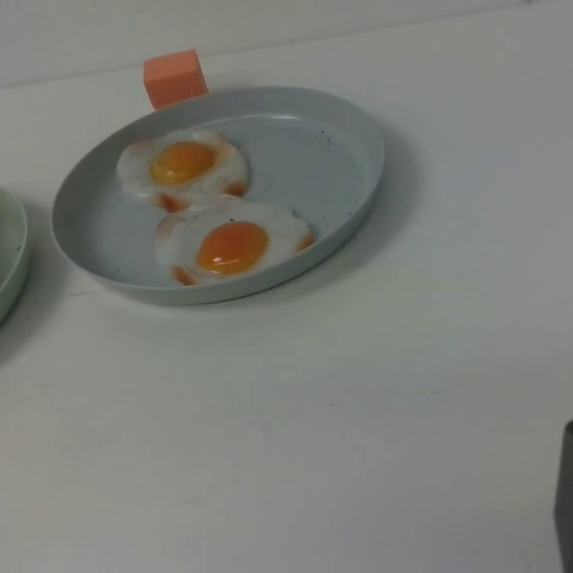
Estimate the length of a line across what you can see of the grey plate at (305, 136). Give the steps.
True size: about 18.0 cm
Opposite edges: (56, 241), (384, 152)
Size in the image = sqrt((384 - 56)^2 + (241 - 152)^2) = 340 px
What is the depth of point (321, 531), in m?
0.257
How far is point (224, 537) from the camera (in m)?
0.261
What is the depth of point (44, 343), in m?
0.352
